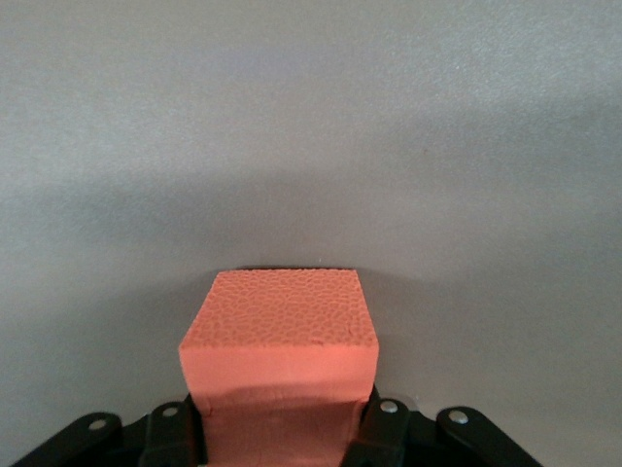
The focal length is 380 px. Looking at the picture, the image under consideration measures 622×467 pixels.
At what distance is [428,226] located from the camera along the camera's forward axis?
15.9 centimetres

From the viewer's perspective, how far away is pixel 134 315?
17.7cm

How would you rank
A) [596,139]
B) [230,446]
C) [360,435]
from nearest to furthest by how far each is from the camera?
[360,435]
[230,446]
[596,139]

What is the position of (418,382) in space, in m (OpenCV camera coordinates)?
(0.050, 0.070, 0.177)

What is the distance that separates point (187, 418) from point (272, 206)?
8.5 cm

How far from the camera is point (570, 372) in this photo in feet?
0.56

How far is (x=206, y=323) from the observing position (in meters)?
0.12

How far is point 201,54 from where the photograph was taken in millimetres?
143

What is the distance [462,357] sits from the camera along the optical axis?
0.566 ft

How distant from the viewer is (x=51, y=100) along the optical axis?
5.97 inches

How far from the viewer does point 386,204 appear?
15.8 cm

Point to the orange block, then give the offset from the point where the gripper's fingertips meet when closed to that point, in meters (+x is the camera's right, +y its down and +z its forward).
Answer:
[279,365], offset (0.000, -0.020, -0.048)

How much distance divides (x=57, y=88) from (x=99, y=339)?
4.49 inches

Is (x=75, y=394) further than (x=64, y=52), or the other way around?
(x=75, y=394)

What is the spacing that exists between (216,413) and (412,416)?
0.06 m

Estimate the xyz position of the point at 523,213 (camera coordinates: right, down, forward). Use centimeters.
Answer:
(8.7, -0.9, 15.5)

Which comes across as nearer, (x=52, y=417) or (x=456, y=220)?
(x=456, y=220)

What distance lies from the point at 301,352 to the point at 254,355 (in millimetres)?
14
